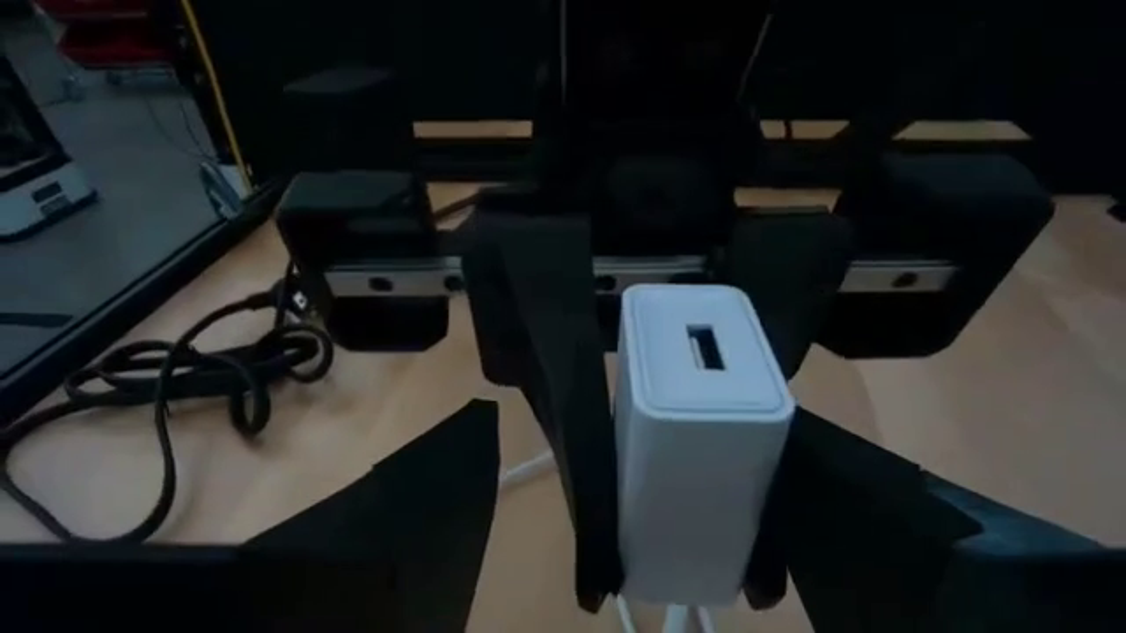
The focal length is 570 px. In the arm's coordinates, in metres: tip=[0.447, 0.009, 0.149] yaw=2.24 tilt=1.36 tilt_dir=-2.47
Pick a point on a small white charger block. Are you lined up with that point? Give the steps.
Small white charger block: at (706, 401)
Where the gripper would land if it went straight down: (620, 421)
Offset right in the picture ≈ 0.010 m
Offset up in the picture ≈ -0.021 m (measured parallel to the ground, though from here the point appears above the landing spot)
Picture right, in the arm's axes = (cos(yaw), sin(yaw)) = (cos(2.24), sin(2.24)) = (-0.620, 0.784)
Picture up, in the arm's axes = (-sin(yaw), cos(yaw)) = (-0.784, -0.620)
Move = offset right × picture right + offset up × picture up = 0.010 × (-0.620, 0.784) + (-0.021) × (-0.784, -0.620) = (0.010, 0.021) m
Target = tip + move = (0.447, 0.009) + (0.010, 0.021) = (0.457, 0.030) m
Distance to move = √(0.010² + 0.021²) = 0.023 m
Lined up (within 0.02 m)? 0.023 ≥ 0.02, so no
